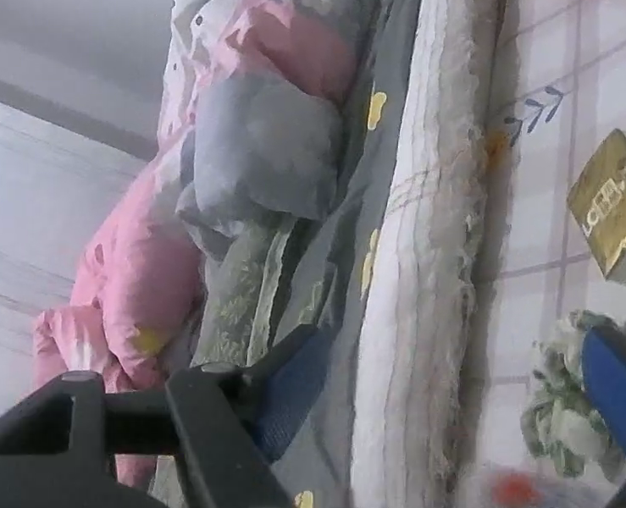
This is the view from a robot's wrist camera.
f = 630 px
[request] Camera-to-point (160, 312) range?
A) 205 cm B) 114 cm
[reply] B) 114 cm
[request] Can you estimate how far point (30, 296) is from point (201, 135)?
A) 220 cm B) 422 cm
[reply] A) 220 cm
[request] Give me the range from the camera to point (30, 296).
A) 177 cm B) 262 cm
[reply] B) 262 cm
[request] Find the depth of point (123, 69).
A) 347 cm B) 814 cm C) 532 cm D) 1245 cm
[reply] A) 347 cm
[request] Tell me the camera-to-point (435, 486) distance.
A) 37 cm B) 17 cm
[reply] A) 37 cm
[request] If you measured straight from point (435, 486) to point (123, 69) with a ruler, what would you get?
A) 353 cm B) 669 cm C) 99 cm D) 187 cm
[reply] A) 353 cm
